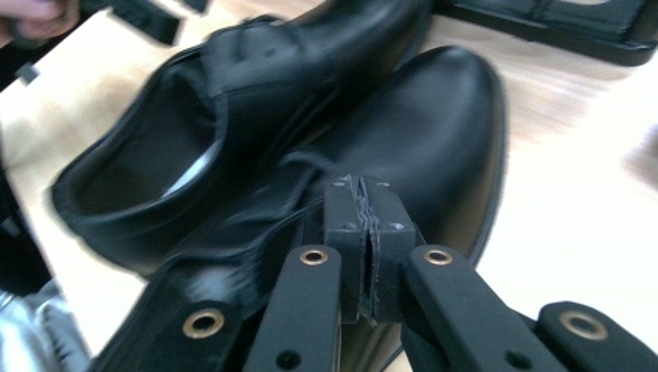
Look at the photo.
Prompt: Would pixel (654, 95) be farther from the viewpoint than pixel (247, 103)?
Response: yes

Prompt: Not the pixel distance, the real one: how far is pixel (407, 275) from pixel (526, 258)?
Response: Looks like 13.8 centimetres.

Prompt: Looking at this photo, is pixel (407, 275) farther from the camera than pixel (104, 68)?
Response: no

